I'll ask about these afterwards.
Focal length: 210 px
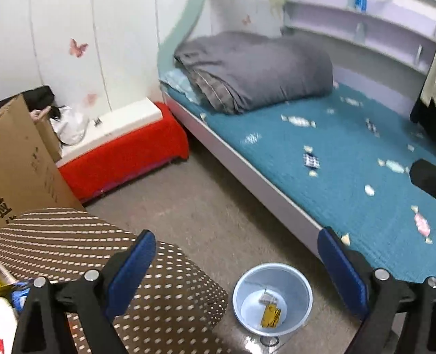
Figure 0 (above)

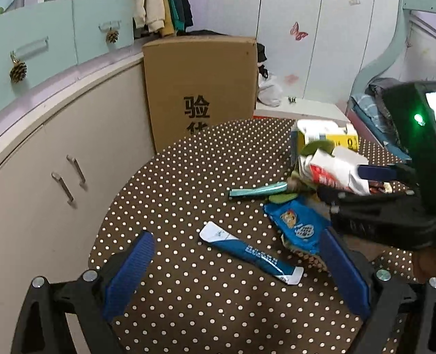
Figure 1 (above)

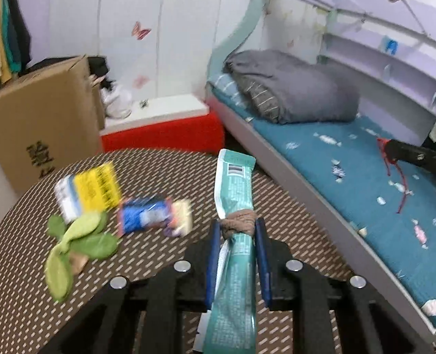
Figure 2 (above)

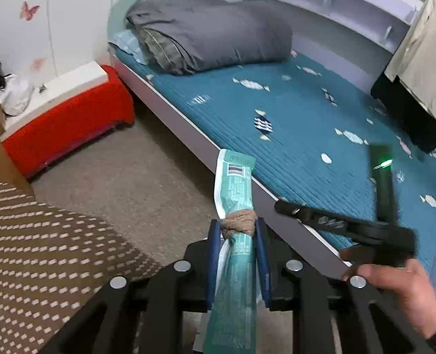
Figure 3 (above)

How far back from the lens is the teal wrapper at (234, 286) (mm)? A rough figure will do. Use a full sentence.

The teal wrapper at (234, 286) appears at a camera distance of 94 mm.

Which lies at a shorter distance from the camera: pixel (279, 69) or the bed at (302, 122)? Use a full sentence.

Depth-wise, of pixel (279, 69) and the bed at (302, 122), the nearer is the bed at (302, 122).

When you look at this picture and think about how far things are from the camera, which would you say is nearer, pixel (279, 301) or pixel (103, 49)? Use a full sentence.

Between pixel (279, 301) and pixel (103, 49), the one that comes first in depth is pixel (279, 301).

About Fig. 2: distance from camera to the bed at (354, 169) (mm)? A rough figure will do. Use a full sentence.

The image puts the bed at (354, 169) at a depth of 848 mm.

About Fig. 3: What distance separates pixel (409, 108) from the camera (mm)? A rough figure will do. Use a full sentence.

The camera sees pixel (409, 108) at a depth of 685 mm.

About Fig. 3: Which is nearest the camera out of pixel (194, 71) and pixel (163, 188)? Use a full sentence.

For pixel (194, 71) versus pixel (163, 188), closer to the camera is pixel (194, 71).

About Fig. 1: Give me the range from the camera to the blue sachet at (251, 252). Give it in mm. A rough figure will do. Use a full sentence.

Along the camera's viewing axis, the blue sachet at (251, 252) is 183 mm out.

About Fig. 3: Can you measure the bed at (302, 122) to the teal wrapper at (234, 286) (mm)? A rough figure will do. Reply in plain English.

Straight-line distance, the bed at (302, 122) to the teal wrapper at (234, 286): 772 mm.

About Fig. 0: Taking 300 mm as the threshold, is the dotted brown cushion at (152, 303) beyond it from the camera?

No

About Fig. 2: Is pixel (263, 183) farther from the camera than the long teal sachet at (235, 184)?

Yes

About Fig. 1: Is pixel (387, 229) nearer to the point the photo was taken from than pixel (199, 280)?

Yes

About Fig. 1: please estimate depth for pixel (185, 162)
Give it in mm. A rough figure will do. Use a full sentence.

The distance from the camera to pixel (185, 162) is 305 mm.

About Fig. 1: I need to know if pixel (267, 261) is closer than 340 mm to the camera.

Yes

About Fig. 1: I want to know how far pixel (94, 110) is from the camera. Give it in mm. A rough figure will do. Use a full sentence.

The camera is separated from pixel (94, 110) by 525 mm.

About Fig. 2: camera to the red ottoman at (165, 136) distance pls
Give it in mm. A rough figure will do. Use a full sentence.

The z-distance from the camera to the red ottoman at (165, 136) is 1209 mm.

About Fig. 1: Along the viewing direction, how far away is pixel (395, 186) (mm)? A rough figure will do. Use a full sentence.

The image puts pixel (395, 186) at a depth of 262 mm.

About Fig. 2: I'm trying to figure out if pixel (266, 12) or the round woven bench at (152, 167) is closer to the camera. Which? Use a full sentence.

Comparing pixel (266, 12) with the round woven bench at (152, 167), the nearer to the camera is the round woven bench at (152, 167).

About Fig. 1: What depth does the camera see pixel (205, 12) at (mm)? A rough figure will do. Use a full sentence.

Along the camera's viewing axis, pixel (205, 12) is 1032 mm out.

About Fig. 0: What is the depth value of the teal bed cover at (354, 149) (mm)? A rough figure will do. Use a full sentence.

The teal bed cover at (354, 149) has a depth from the camera of 752 mm.

